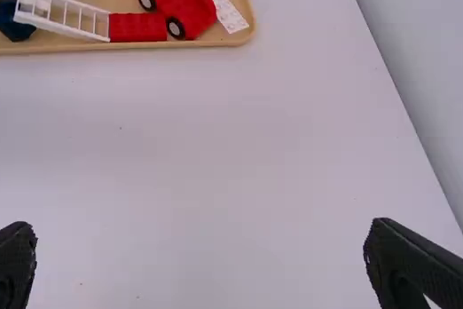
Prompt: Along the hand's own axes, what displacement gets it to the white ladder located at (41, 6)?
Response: left 0.173 metres, up 0.013 metres, forward 0.311 metres

